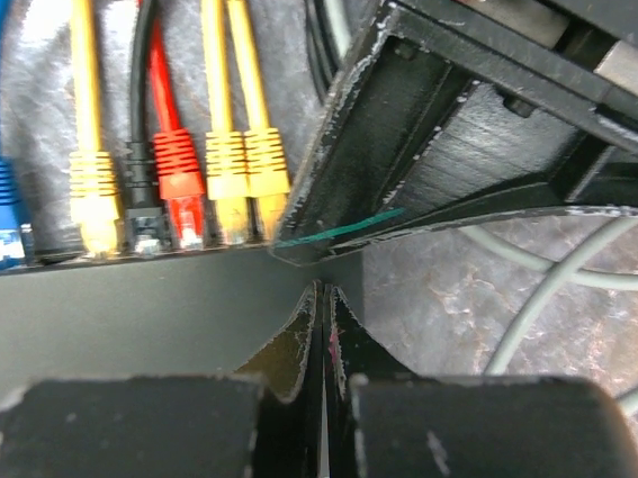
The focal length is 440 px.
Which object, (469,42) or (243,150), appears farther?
(243,150)

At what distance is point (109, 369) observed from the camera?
15.0 cm

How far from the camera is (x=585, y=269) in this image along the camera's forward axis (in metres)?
0.204

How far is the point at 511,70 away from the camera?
84 millimetres

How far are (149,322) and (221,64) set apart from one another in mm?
89

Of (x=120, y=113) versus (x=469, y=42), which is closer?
(x=469, y=42)

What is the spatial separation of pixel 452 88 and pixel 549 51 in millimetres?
21

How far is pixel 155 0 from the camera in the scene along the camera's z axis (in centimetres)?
13.4

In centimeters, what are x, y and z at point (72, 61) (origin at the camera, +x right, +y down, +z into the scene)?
(-7.9, -5.7, 14.2)

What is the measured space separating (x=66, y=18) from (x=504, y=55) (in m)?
0.132

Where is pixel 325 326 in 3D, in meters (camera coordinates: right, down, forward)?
(0.002, 0.022, 0.109)

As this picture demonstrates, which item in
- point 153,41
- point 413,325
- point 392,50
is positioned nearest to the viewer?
point 392,50

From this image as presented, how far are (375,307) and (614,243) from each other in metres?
0.120

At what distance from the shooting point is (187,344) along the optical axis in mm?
152

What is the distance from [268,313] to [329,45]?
9.6 centimetres

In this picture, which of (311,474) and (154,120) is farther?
(154,120)

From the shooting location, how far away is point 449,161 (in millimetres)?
112

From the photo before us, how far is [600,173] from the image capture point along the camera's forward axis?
0.105 meters

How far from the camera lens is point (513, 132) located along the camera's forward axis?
0.346 feet

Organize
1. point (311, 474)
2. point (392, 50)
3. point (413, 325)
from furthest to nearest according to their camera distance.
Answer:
point (413, 325) > point (392, 50) > point (311, 474)

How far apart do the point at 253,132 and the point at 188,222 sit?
1.47 inches

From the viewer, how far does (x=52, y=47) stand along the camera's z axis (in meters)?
0.140

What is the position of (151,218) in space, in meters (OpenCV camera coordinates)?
(-0.055, -0.007, 0.147)
